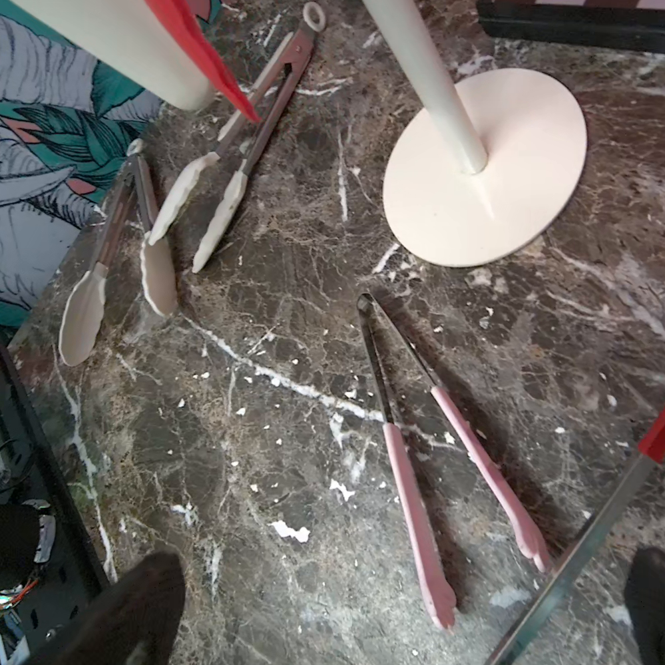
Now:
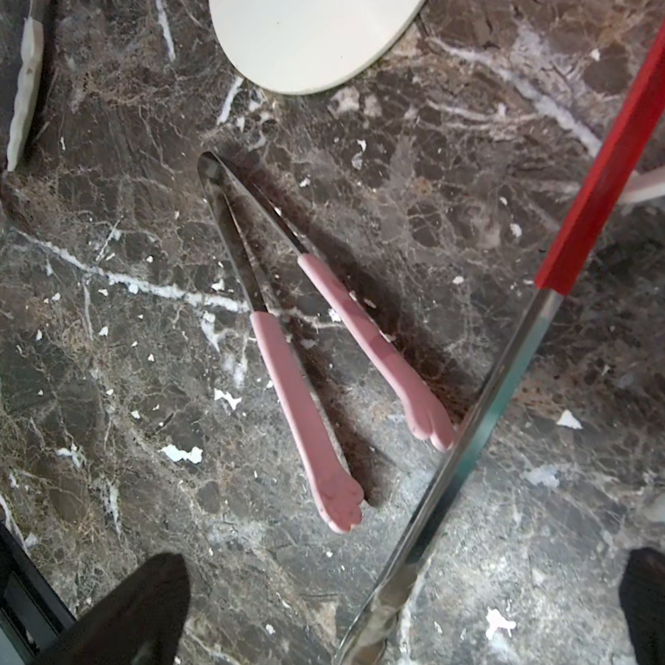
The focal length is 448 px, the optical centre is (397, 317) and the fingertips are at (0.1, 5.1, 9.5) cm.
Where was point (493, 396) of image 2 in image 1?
[591, 535]
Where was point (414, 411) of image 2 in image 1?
[522, 533]
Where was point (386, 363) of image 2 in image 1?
[499, 488]
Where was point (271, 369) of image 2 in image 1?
[397, 473]
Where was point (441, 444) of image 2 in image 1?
[543, 567]
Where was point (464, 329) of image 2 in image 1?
[561, 471]
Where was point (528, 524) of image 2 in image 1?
[607, 657]
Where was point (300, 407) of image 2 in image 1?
[415, 510]
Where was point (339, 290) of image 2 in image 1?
[461, 419]
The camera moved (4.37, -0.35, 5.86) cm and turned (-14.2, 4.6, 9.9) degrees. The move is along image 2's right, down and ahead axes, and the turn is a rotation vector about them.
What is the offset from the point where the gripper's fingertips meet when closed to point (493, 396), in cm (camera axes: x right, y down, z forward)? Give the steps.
In image 1: (591, 535)
Lens distortion: small
Without the rotation = (591, 535) rotated by (14.2, -4.6, -9.9) degrees = (559, 377)
Parallax in x = 559 - 493 = 66 px
Pixels from centre = 559 - 397 = 162 px
Depth = (focal length × move right - pixels from centre × move ahead) / parallax = (448 × 4.37 - 162 × 5.86) / 66 = (1957.76 - 949.32) / 66 = 1008.44 / 66 = 15.3 cm
Right of the camera ≈ 3.3 cm
Down from the camera ≈ 2.5 cm
Offset = (right, down, depth) - fingertips = (3.3, 2.5, 15.3) - (0.1, 5.1, 9.5) = (3.2, -2.6, 5.8) cm
Between the fingers? no
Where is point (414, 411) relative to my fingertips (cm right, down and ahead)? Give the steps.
In image 1: (522, 533)
Lens distortion: small
Without the rotation = (522, 533) rotated by (14.2, -4.6, -9.9) degrees = (499, 387)
Parallax in x = 499 - 414 = 85 px
Pixels from centre = 499 - 397 = 102 px
Depth = (focal length × move right - pixels from centre × move ahead) / parallax = (448 × 4.37 - 102 × 5.86) / 85 = (1957.76 - 597.72) / 85 = 1360.04 / 85 = 16.0 cm
Right of the camera ≈ 0.6 cm
Down from the camera ≈ 3.1 cm
Offset = (right, down, depth) - fingertips = (0.6, 3.1, 16.0) - (0.1, 5.1, 9.5) = (0.5, -2.0, 6.5) cm
Between the fingers? no
